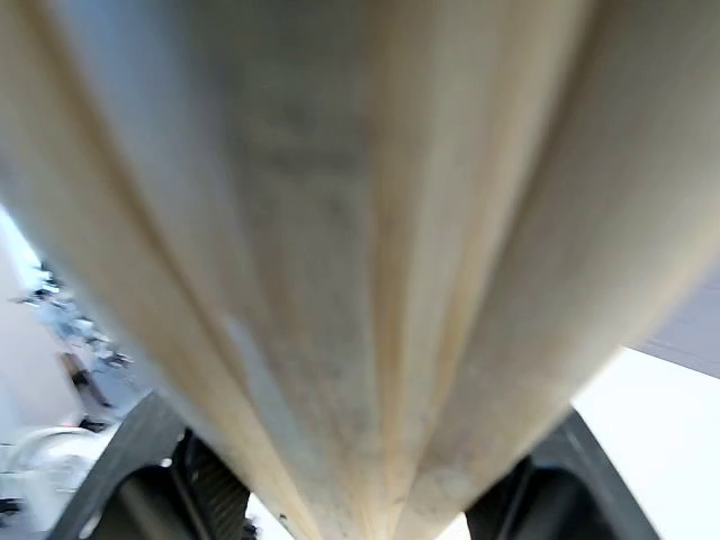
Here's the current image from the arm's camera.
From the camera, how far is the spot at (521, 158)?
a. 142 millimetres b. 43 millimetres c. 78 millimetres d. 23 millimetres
b
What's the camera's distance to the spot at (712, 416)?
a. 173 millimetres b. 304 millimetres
b
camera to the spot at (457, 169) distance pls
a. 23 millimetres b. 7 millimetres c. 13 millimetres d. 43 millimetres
d
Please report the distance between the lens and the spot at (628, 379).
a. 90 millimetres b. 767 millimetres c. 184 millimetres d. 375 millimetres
d
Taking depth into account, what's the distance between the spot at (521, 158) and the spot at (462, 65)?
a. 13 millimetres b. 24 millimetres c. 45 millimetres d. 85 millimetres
a
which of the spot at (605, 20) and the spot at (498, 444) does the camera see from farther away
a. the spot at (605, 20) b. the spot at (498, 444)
b
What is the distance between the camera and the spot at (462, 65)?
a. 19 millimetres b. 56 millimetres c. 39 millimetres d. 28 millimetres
c
